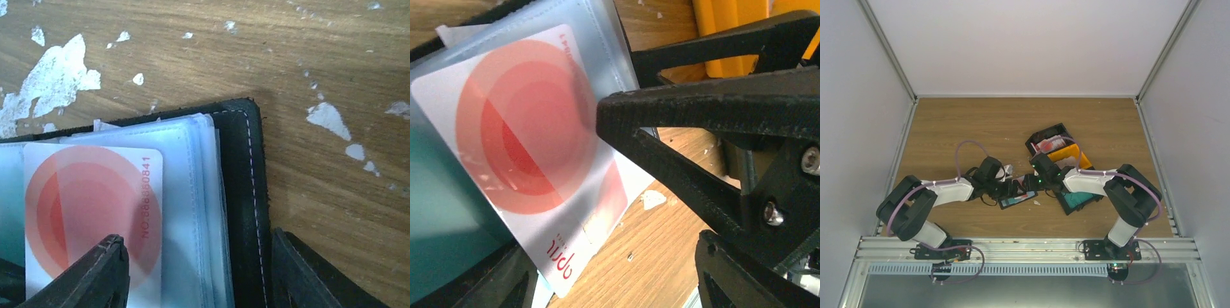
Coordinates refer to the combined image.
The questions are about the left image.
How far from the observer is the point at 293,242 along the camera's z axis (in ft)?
0.277

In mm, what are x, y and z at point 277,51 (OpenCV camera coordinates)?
(22, -32, 95)

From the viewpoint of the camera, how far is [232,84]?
0.101 metres

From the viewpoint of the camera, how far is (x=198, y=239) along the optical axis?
92 millimetres

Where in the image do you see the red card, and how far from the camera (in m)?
(93,199), 0.107 m

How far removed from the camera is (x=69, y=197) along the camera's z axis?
0.110 meters

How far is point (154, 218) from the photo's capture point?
9.8 cm

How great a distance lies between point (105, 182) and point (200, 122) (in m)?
0.039

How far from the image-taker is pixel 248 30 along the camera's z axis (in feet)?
0.322

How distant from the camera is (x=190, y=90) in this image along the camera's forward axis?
10.7cm

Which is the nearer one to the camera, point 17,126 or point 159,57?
point 159,57

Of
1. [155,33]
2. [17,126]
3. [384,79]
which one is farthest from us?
[17,126]

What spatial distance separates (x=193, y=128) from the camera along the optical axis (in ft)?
0.303

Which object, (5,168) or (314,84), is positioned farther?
(5,168)

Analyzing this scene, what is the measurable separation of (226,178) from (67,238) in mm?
63

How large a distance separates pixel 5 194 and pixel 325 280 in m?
0.123

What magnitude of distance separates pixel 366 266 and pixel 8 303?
131 millimetres

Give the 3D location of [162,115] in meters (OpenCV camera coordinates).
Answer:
(-0.015, -0.014, 0.112)
